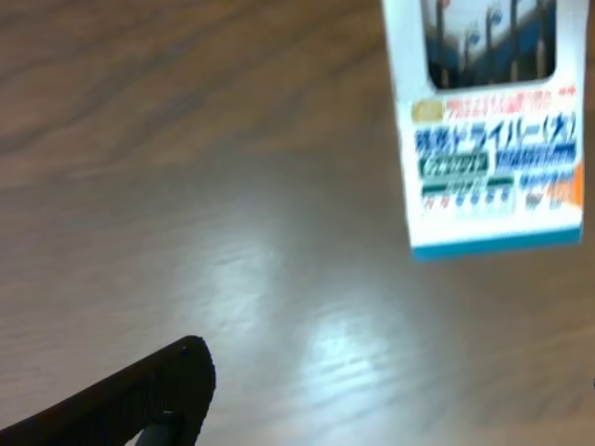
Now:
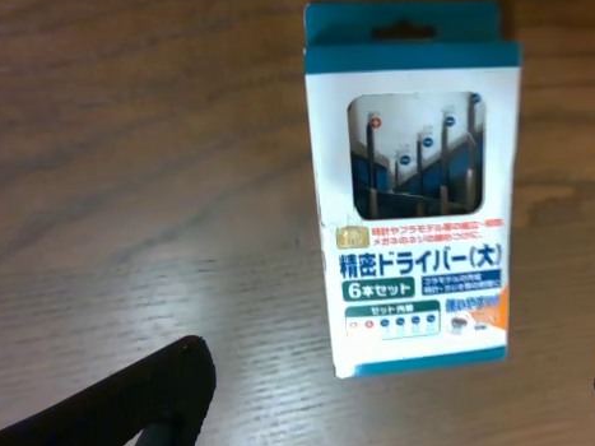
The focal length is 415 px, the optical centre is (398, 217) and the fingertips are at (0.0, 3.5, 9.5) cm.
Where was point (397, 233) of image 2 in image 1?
[470, 105]
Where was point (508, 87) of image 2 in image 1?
out of view
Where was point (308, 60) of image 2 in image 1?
out of view
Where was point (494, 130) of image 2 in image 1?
out of view
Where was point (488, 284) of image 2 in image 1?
[562, 158]
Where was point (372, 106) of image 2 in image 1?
out of view
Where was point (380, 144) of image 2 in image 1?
[449, 24]
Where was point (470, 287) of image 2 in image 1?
[544, 161]
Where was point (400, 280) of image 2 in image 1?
[474, 156]
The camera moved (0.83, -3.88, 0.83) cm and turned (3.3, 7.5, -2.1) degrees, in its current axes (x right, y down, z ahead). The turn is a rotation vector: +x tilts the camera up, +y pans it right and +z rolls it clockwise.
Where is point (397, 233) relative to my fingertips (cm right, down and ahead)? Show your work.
Match in image 1: (470, 105)
Lens distortion: small
Corrected for the turn = (470, 105) rotated by (-3.3, -7.5, 2.1) degrees = (418, 133)
Disparity in y = 133 - 233 = -100 px
Pixels from centre = 133 - 217 = -84 px
Depth = (focal length * move down - pixels from centre * move ahead) / disparity = (415 * (-3.88) - (-84) * 0.83) / (-100) = (-1610.2 - (-69.72)) / (-100) = -1540.48 / (-100) = 15.4 cm
Right of the camera = (x - centre x) * depth / focal length = (397 - 398) * 15.4 / 415 = 0.0 cm
Down from the camera = (y - centre y) * depth / focal length = (233 - 217) * 15.4 / 415 = 0.6 cm
From the fingertips = (right, down, depth) - fingertips = (0.0, 0.6, 15.4) - (0.0, 3.5, 9.5) = (0.0, -2.9, 5.9) cm
Would closing now pinch that exact spot? no
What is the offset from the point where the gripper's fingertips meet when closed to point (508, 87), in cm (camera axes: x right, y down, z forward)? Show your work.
Match in image 1: out of view, so can't triangulate
Depth by eye ≈ 14.6 cm
Right of the camera = (x - centre x) * depth / focal length = (508 - 398) * 14.6 / 415 = 3.9 cm
Down from the camera = (y - centre y) * depth / focal length = (87 - 217) * 14.6 / 415 = -4.6 cm
From the fingertips = (right, down, depth) - fingertips = (3.9, -4.6, 14.6) - (0.0, 3.5, 9.5) = (3.9, -8.1, 5.1) cm
Would closing now pinch that exact spot? no
